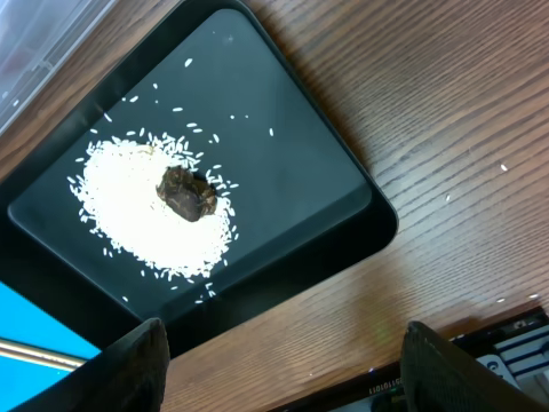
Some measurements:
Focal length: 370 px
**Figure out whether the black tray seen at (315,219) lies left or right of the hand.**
right

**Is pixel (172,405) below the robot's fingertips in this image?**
Yes.

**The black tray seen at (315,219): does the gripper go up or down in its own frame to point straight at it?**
Down.

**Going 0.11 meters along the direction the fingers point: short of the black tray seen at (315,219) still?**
Yes.

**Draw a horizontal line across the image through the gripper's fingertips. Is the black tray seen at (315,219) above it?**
Yes.

